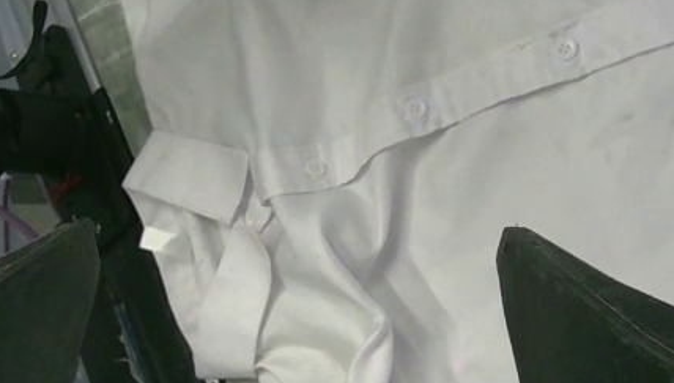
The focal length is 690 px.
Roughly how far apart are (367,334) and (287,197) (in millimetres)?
88

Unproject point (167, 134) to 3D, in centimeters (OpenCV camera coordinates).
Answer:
(-11.7, -3.9, 46.7)

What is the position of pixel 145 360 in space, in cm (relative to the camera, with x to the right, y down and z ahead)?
(-13.6, 11.9, 48.8)

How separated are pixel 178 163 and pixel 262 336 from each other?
0.425 ft

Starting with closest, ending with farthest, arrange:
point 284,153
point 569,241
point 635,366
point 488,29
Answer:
point 635,366
point 569,241
point 488,29
point 284,153

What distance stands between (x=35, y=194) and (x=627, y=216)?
0.466 metres

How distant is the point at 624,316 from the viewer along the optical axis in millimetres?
93

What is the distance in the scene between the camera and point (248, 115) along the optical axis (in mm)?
418

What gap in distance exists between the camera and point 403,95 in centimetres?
37.1

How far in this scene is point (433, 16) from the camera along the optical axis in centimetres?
36.8

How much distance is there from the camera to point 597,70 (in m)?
0.321

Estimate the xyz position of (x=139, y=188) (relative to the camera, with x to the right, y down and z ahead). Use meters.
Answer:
(-0.137, -0.003, 0.470)

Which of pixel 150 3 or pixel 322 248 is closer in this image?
pixel 322 248

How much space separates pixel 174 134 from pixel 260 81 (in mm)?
93

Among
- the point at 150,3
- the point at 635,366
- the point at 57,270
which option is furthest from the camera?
the point at 150,3

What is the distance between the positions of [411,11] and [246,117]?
12.2cm

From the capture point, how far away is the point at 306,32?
1.360ft

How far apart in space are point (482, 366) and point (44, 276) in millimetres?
268

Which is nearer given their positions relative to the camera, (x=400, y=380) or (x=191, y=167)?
(x=400, y=380)

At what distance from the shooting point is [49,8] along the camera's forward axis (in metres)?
0.582

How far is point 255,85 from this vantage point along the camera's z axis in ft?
1.343

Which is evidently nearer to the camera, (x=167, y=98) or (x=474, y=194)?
(x=474, y=194)

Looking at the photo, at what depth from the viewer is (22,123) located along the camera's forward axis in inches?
18.98
